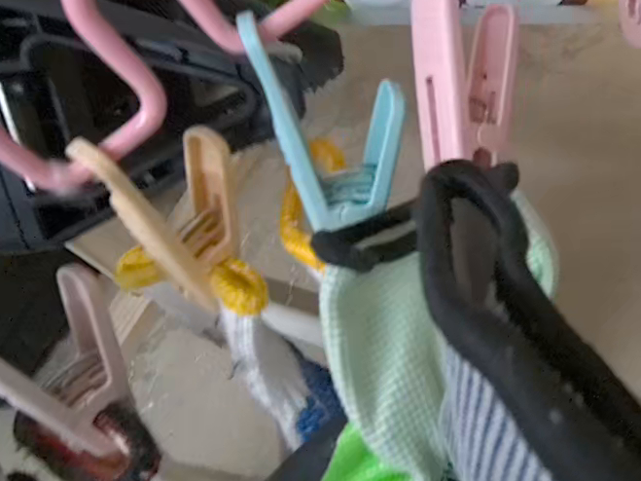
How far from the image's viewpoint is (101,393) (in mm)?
205

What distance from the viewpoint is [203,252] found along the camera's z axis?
0.665 ft

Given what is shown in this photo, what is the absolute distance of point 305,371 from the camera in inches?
8.46

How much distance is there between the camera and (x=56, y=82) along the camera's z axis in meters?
0.197

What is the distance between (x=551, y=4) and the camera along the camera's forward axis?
1.514 feet

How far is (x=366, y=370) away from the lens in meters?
0.165

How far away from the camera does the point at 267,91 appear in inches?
7.44

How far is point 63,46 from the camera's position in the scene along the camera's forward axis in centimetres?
19.6

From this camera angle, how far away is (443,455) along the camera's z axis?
0.170 meters
